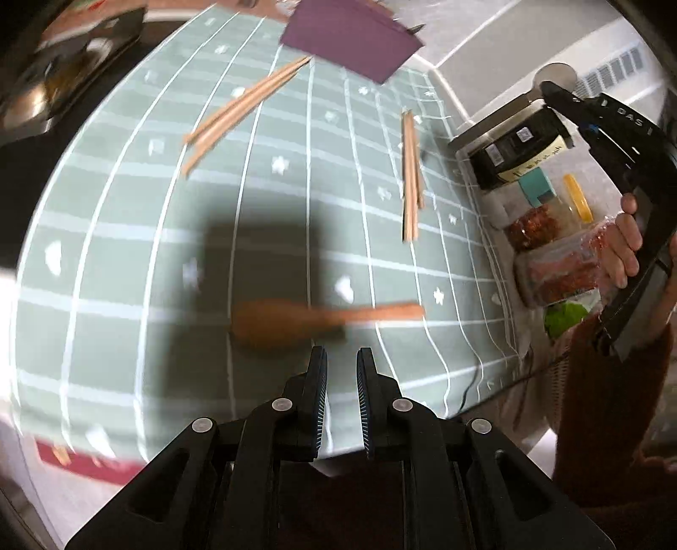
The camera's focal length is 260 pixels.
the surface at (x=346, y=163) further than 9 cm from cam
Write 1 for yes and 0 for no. 1
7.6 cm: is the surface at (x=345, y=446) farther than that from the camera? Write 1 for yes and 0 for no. 1
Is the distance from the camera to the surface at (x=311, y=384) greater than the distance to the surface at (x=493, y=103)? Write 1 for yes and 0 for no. 0
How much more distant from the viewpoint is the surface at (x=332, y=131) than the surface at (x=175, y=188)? My estimate is 8.8 cm.
